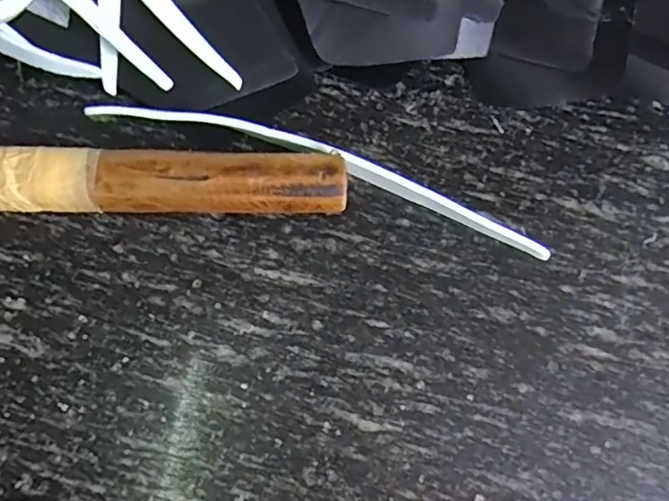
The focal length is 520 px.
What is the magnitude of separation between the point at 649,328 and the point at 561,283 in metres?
0.040

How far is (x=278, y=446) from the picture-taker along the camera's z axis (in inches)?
8.01

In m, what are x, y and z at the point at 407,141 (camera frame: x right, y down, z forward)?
(0.033, -0.051, 0.241)

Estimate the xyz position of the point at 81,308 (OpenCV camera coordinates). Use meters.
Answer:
(-0.106, 0.025, 0.214)

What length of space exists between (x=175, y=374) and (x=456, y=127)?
16.6 cm

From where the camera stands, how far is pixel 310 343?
215 millimetres

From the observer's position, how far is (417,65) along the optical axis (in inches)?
9.87

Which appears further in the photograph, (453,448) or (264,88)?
(264,88)

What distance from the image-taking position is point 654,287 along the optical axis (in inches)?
8.97

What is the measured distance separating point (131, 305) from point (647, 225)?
22.8 centimetres

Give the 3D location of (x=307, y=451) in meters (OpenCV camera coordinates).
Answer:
(-0.011, 0.079, 0.203)

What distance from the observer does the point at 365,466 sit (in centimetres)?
20.3

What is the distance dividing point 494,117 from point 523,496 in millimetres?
163

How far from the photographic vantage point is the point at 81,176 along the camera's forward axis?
203 mm

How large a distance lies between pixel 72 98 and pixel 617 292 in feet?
0.853

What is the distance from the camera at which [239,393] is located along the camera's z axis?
20.8cm

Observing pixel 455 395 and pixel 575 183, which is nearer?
pixel 455 395

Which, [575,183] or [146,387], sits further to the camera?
[575,183]

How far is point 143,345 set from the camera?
0.211m

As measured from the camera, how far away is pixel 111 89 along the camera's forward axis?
23.4cm

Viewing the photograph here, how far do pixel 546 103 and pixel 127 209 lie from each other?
0.196 m
